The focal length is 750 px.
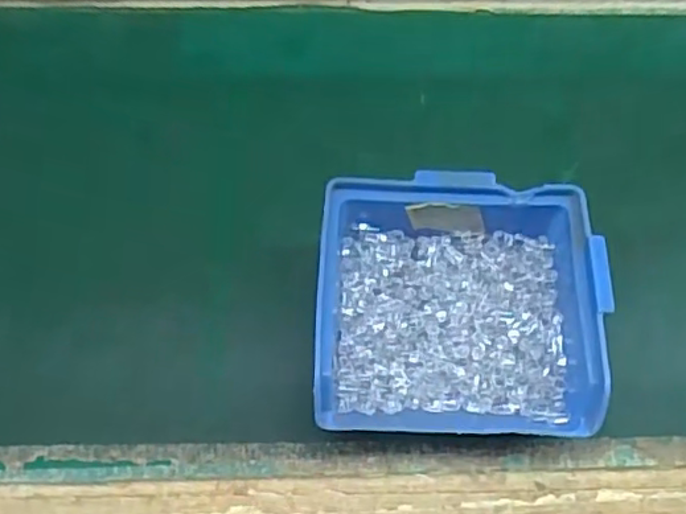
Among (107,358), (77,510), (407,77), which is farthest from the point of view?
(407,77)

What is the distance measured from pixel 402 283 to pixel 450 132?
0.10m

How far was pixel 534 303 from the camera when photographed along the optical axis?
29.7 centimetres

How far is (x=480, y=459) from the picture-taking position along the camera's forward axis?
28.4cm

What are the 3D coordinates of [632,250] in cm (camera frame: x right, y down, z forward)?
(13.0, -0.3, 33.3)

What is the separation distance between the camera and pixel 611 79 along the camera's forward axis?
37.5 centimetres

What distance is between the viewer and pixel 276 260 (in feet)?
1.09

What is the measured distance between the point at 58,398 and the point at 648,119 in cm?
29.6

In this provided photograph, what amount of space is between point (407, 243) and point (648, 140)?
140 mm

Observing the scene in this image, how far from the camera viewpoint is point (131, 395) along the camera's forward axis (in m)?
0.30

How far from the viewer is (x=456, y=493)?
0.28 m

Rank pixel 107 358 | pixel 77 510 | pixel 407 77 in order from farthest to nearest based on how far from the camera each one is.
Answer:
1. pixel 407 77
2. pixel 107 358
3. pixel 77 510

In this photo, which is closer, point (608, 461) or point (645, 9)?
point (608, 461)

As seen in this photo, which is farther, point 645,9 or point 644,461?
point 645,9

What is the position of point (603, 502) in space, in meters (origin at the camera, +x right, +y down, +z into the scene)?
(0.099, 0.093, 0.277)

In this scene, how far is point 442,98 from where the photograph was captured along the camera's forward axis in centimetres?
37.6

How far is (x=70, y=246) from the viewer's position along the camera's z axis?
340mm

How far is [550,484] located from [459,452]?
0.04 meters

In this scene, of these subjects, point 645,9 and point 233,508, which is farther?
point 645,9

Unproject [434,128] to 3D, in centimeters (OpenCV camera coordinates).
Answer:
(4.5, -6.3, 36.9)

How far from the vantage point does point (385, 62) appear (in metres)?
0.39

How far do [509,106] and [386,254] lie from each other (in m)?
0.12
